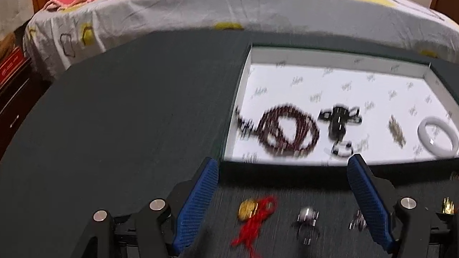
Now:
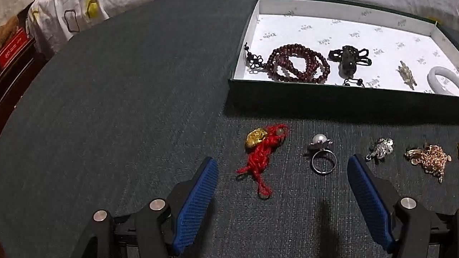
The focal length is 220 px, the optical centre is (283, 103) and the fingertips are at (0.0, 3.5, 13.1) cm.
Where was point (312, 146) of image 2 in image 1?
[299, 220]
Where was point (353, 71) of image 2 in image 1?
[342, 134]
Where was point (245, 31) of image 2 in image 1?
[236, 89]
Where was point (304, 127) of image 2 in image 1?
[292, 198]
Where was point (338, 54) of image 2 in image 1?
[328, 115]
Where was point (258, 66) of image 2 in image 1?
[248, 132]
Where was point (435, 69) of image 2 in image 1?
[425, 120]
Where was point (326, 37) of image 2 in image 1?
[317, 91]
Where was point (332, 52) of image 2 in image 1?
[323, 113]
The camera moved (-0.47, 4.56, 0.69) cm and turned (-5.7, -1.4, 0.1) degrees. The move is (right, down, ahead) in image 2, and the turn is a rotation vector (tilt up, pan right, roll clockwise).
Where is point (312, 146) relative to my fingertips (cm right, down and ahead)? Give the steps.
In image 1: (299, 220)
Lens distortion: too large to triangulate
Depth ≈ 16.3 cm
Right of the camera = (x - centre x) × depth / focal length = (312 - 283) × 16.3 / 220 = 2.1 cm
Down from the camera = (y - centre y) × depth / focal length = (146 - 103) × 16.3 / 220 = 3.2 cm
Offset = (right, down, depth) - fingertips = (2.1, 3.2, 16.3) - (0.0, 3.5, 13.1) = (2.1, -0.3, 3.2) cm
Would closing now pinch that exact spot? no
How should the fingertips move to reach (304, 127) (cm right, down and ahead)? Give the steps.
In image 1: (292, 198)
Lens distortion: too large to triangulate
Depth ≈ 18.2 cm
Right of the camera = (x - centre x) × depth / focal length = (304 - 283) × 18.2 / 220 = 1.7 cm
Down from the camera = (y - centre y) × depth / focal length = (127 - 103) × 18.2 / 220 = 2.0 cm
Offset = (right, down, depth) - fingertips = (1.7, 2.0, 18.2) - (0.0, 3.5, 13.1) = (1.7, -1.5, 5.1) cm
Would closing now pinch that exact spot? no
